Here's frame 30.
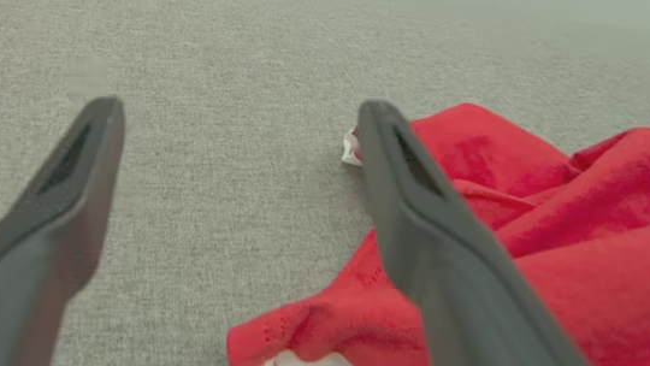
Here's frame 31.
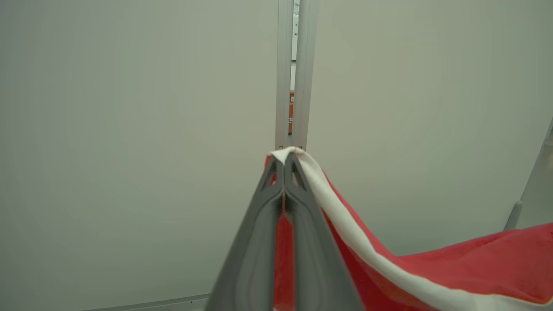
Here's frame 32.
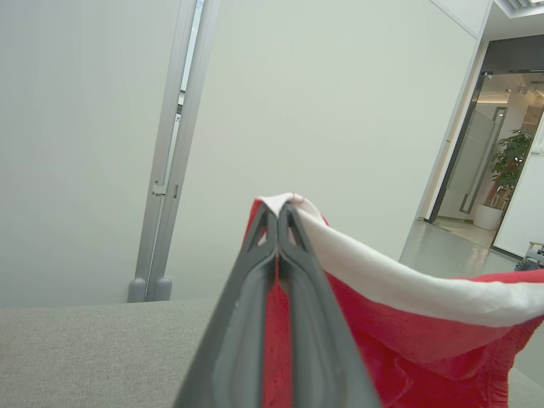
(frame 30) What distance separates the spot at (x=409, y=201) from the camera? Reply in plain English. It's about 86 mm away.
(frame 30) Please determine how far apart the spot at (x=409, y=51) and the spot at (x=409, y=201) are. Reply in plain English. About 320 mm.
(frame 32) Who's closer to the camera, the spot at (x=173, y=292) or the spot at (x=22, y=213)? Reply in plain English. I'd say the spot at (x=22, y=213).
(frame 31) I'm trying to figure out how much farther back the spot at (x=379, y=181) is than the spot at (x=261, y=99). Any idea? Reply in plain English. 120 mm farther.
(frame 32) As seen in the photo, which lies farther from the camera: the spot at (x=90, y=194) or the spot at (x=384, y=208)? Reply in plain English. My answer is the spot at (x=384, y=208).
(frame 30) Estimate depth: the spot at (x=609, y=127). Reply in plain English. Roughly 377 mm from the viewpoint.
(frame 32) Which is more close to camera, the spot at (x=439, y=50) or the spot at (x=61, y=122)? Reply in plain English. The spot at (x=61, y=122), I think.
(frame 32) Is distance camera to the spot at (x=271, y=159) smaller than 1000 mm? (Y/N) Y
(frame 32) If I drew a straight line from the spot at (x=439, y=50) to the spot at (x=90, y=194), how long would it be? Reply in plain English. It's about 1180 mm.
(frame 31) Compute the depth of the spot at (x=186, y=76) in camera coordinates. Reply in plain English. The depth is 418 mm.
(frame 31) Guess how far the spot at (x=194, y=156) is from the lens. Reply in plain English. Close to 466 mm.
